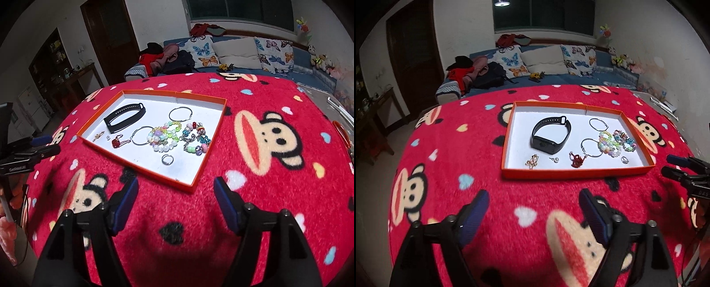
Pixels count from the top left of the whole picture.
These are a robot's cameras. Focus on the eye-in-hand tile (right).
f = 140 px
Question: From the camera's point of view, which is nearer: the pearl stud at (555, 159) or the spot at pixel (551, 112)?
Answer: The pearl stud at (555, 159)

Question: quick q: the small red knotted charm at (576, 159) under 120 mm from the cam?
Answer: No

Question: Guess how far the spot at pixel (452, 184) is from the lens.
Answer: 20.8 cm

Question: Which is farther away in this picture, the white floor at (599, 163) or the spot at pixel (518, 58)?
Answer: The spot at pixel (518, 58)

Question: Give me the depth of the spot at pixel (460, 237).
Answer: 6.1 cm

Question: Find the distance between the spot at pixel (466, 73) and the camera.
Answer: 106.5 cm

